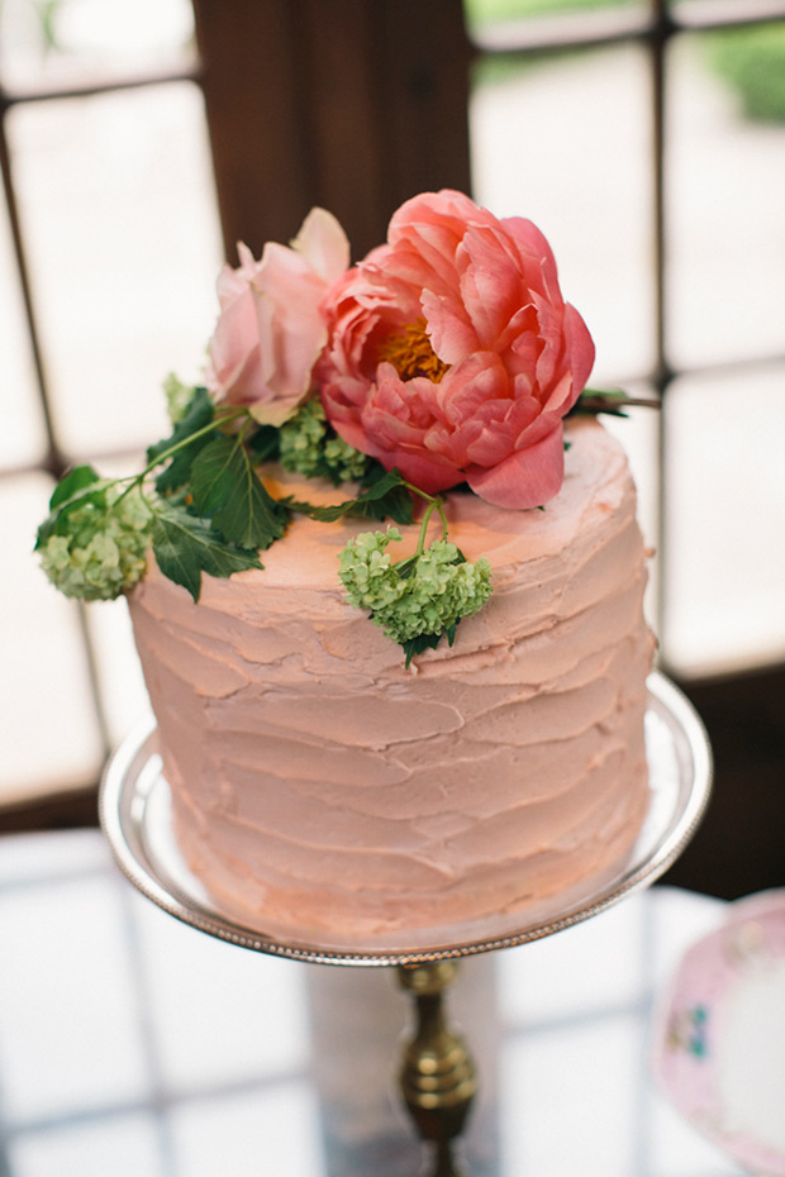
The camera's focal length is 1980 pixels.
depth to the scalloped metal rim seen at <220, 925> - 704 millimetres
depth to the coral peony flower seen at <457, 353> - 633 millimetres
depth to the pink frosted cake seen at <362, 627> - 641 millimetres
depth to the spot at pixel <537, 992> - 955 millimetres
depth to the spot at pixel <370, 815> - 673 millimetres
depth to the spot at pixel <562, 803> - 694 millimetres
